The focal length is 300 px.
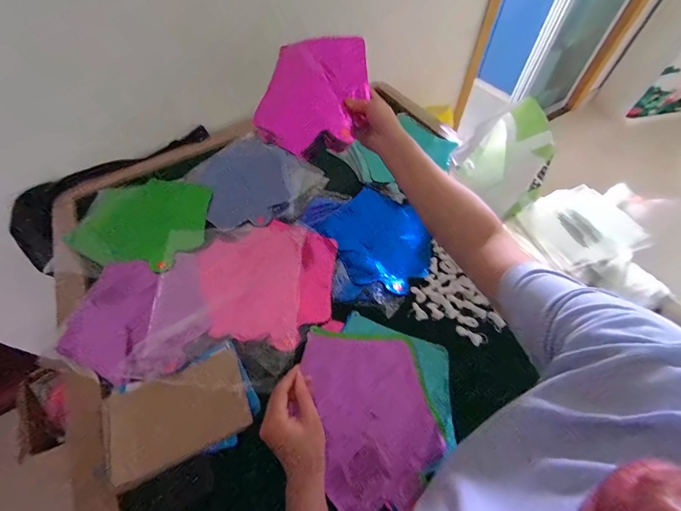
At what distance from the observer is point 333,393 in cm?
47.0

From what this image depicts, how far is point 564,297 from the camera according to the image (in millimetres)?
284

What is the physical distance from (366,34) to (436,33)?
354mm

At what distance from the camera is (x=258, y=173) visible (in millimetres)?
700

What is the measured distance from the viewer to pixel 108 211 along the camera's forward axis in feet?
2.180

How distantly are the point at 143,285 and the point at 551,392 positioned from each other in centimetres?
62.1

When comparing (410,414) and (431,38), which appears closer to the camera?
(410,414)

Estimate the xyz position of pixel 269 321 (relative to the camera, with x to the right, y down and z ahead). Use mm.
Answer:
(-119, 111, 509)

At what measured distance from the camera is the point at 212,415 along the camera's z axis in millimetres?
417

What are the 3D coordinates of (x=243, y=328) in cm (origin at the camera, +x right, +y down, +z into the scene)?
(-16.2, 12.3, 50.8)

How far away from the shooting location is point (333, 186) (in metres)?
0.713

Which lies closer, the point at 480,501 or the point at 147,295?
the point at 480,501

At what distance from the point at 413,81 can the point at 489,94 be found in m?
1.040

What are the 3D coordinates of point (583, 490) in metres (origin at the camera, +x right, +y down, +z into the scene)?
(0.154, 0.149, 0.192)

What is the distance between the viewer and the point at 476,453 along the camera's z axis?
29.4 centimetres

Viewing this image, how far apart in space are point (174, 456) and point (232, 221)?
15.80 inches

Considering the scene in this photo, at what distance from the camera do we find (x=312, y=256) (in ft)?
1.884

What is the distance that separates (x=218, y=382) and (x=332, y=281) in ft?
0.796

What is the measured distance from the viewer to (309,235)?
0.592 m

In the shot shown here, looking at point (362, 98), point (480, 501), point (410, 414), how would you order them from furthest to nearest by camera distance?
point (362, 98) > point (410, 414) > point (480, 501)

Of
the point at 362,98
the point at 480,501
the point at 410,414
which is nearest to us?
the point at 480,501

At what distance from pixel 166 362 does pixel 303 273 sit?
0.253 metres
